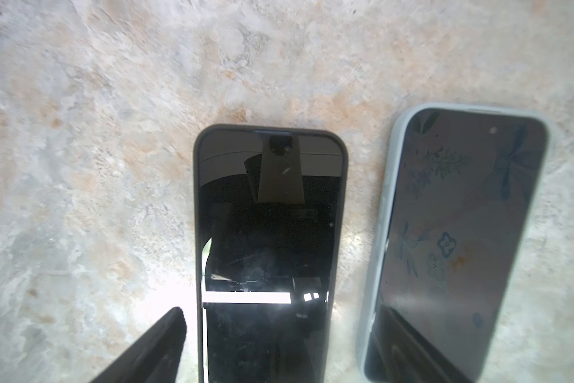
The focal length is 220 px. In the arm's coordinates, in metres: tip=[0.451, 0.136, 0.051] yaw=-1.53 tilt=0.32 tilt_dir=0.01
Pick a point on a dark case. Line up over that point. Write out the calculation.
Dark case: pixel (269, 235)
Where the gripper would land: (278, 286)
Offset right in the picture ≈ -0.005 m
Offset up in the picture ≈ 0.027 m
Picture right, in the arm's axes = (cos(yaw), sin(yaw)) = (cos(-1.53), sin(-1.53)) = (0.041, -0.999)
Picture up, in the arm's axes = (-sin(yaw), cos(yaw)) = (0.999, 0.041)
Move = offset right · picture right + offset up · picture up = -0.005 · (0.041, -0.999) + 0.027 · (0.999, 0.041) = (0.027, 0.006) m
Goal = tip + move = (0.451, 0.136) + (0.027, 0.006) = (0.478, 0.142) m
Length of the move = √(0.027² + 0.006²) = 0.028 m
Lined up already (within 0.02 m)? 0.028 ≥ 0.02, so no
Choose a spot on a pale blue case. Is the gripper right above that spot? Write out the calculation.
Pale blue case: pixel (462, 235)
Where the gripper would land: (278, 286)
Offset right in the picture ≈ 0.093 m
Offset up in the picture ≈ 0.027 m
Picture right, in the arm's axes = (cos(yaw), sin(yaw)) = (cos(-1.53), sin(-1.53)) = (0.041, -0.999)
Picture up, in the arm's axes = (-sin(yaw), cos(yaw)) = (0.999, 0.041)
Move = offset right · picture right + offset up · picture up = 0.093 · (0.041, -0.999) + 0.027 · (0.999, 0.041) = (0.031, -0.092) m
Goal = tip + move = (0.451, 0.136) + (0.031, -0.092) = (0.482, 0.044) m
Length of the move = √(0.031² + (-0.092)²) = 0.097 m
Lined up (within 0.02 m)? 0.097 ≥ 0.02, so no
